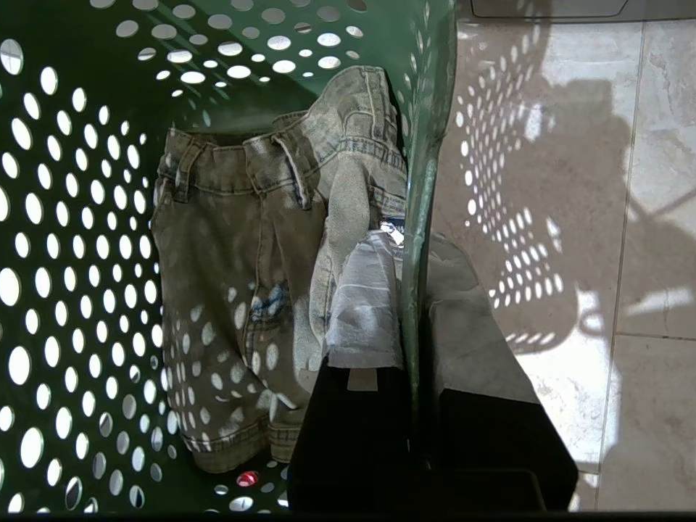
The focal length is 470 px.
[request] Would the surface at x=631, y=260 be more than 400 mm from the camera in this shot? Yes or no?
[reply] yes
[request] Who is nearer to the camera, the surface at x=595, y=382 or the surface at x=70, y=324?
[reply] the surface at x=70, y=324
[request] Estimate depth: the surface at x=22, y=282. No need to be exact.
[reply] 193 mm
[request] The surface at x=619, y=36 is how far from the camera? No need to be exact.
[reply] 556 mm
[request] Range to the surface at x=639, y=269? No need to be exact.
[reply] 581 mm
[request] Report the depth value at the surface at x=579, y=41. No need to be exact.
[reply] 565 mm
